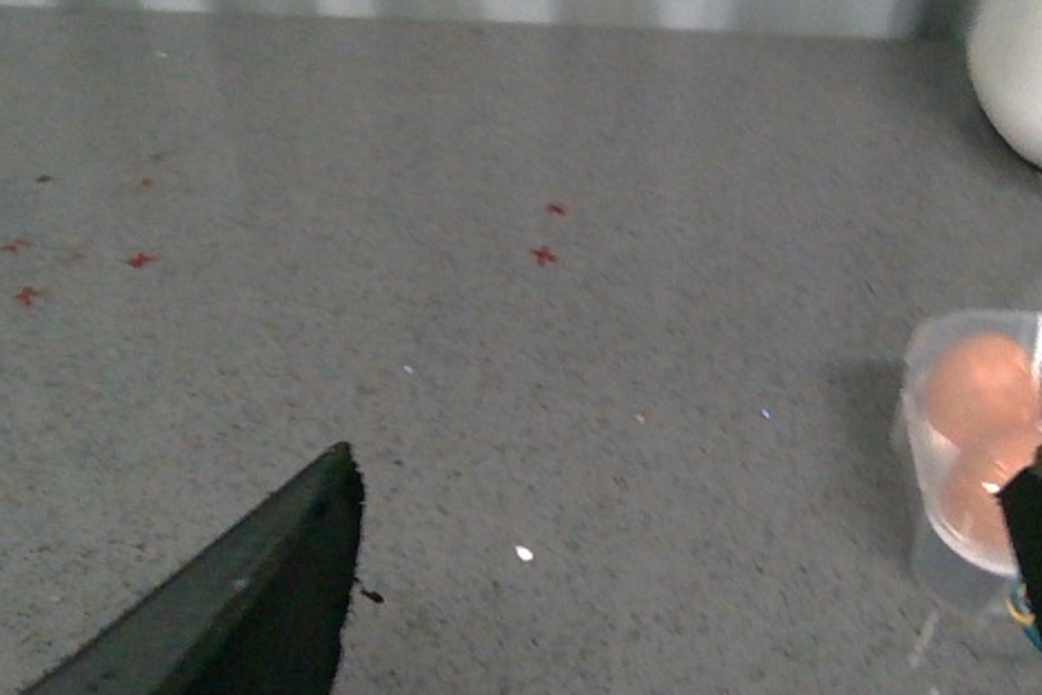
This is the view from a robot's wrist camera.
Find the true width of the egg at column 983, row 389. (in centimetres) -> 3.8
